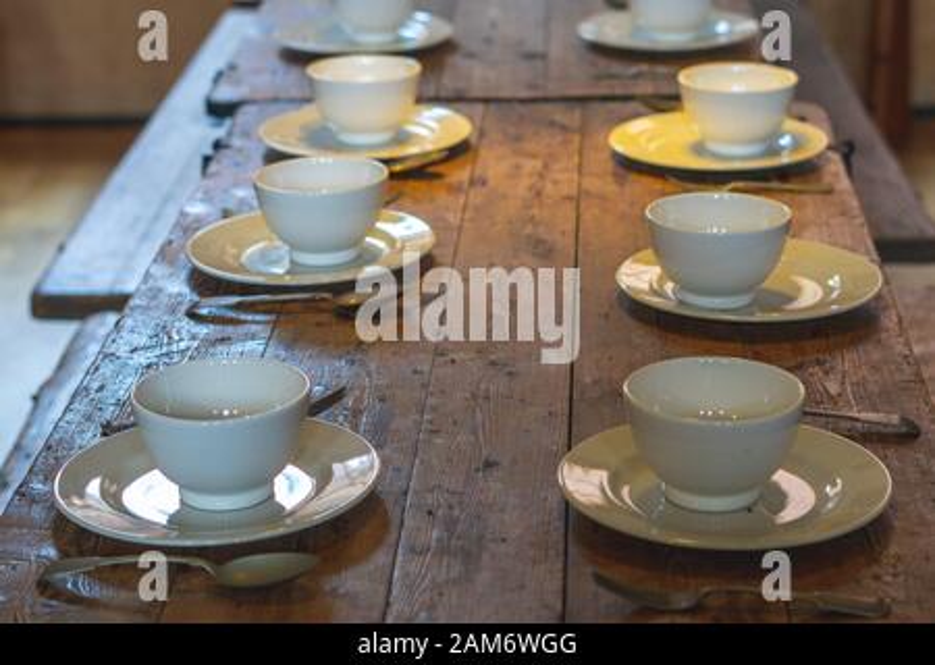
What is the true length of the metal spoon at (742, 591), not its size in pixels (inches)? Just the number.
7.6
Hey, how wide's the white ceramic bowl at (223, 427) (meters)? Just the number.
0.112
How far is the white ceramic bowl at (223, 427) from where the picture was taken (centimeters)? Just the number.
190.3
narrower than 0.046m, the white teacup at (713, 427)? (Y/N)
N
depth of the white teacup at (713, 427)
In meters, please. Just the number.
1.884
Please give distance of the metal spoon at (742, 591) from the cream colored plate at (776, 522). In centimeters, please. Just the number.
10.1
